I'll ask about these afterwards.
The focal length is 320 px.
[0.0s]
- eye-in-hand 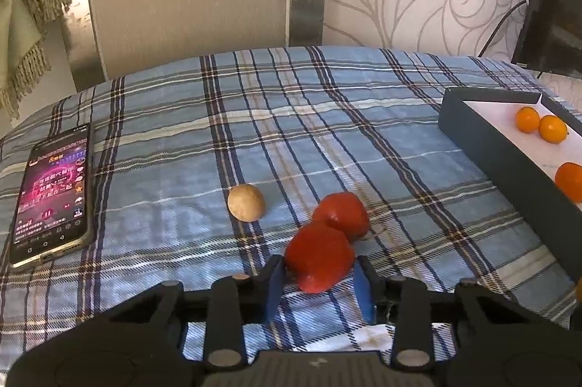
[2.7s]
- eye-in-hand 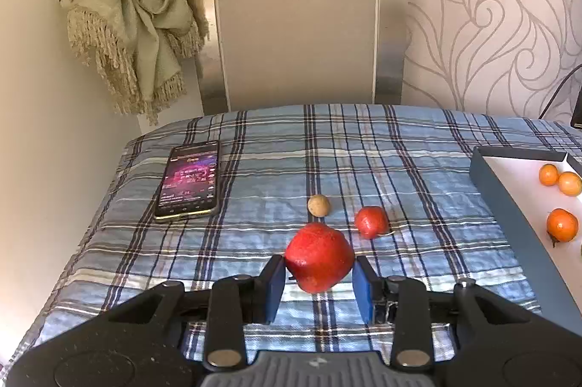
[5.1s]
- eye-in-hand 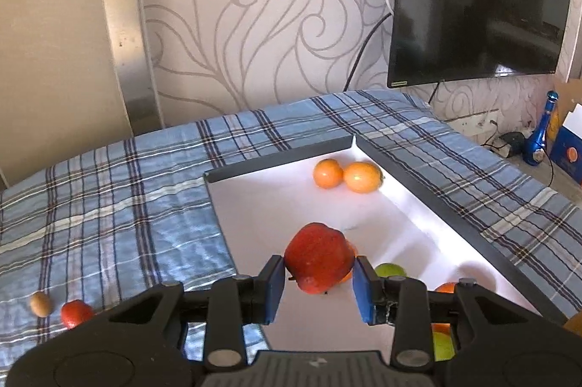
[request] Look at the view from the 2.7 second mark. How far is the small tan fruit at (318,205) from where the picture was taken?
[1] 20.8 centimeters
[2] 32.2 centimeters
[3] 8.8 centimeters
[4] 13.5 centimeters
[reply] 2
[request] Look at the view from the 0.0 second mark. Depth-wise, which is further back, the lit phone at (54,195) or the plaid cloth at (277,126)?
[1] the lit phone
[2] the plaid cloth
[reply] 2
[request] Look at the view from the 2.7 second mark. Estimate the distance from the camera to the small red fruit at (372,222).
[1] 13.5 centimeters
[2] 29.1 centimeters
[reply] 2
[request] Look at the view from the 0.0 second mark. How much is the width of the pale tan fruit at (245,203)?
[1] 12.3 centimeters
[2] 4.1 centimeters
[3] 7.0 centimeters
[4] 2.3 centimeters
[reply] 4
